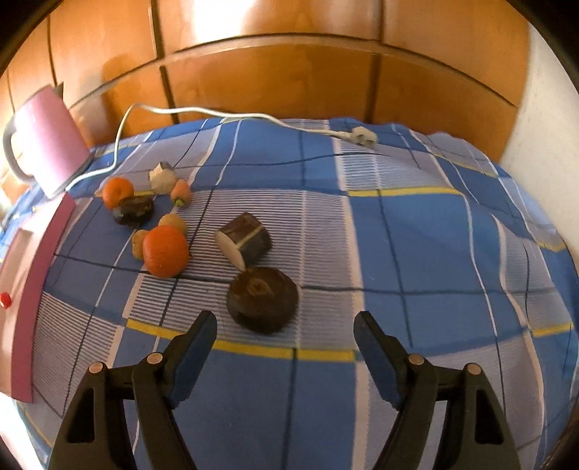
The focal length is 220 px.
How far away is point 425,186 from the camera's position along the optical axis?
18.3cm

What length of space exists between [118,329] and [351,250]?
0.637 ft

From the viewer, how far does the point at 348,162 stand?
8.47 inches

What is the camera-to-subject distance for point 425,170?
250 mm

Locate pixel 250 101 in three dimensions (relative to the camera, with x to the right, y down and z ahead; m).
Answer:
(-0.062, -0.277, 0.337)

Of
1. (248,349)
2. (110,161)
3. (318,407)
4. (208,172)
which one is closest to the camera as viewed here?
(318,407)

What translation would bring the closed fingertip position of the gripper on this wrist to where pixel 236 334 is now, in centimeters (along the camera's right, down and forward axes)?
(-3.2, 1.6, 0.3)

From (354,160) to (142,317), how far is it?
0.799 ft

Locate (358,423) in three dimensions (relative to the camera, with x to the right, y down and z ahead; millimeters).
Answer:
(42, 98, 94)

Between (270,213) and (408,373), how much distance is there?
0.17 meters

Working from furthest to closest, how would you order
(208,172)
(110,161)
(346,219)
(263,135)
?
(110,161), (263,135), (208,172), (346,219)

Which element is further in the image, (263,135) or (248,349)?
(263,135)

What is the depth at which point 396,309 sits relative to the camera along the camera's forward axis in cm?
13.9

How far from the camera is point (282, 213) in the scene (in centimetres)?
19.8

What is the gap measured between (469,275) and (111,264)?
33.5 cm

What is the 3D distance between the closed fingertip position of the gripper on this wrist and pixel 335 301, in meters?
0.04

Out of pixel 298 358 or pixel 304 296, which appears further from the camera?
pixel 304 296

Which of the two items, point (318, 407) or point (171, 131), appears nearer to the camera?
point (318, 407)

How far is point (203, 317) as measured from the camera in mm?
98

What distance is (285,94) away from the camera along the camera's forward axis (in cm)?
32.4

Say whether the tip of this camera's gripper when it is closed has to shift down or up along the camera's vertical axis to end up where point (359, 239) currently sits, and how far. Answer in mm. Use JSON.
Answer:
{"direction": "up", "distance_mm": 47}

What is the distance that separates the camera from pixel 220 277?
0.521ft

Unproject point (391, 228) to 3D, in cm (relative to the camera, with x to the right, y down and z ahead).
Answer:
(9.7, -2.1, 18.4)

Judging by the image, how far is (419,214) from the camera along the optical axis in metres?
0.19

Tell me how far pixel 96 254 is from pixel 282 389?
0.720 ft

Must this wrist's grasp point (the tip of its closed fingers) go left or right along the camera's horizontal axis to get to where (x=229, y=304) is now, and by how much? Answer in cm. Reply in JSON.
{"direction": "left", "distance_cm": 3.4}

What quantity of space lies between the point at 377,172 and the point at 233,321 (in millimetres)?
194
